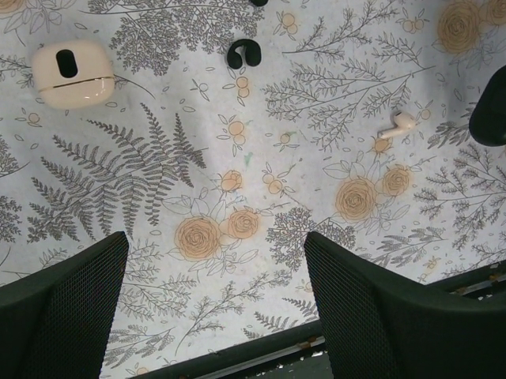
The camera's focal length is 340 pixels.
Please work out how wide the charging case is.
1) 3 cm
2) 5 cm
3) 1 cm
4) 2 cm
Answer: 2) 5 cm
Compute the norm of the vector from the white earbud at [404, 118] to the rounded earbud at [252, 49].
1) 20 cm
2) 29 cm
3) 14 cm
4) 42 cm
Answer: 3) 14 cm
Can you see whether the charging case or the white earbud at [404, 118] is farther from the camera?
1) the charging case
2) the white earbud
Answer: 2) the white earbud
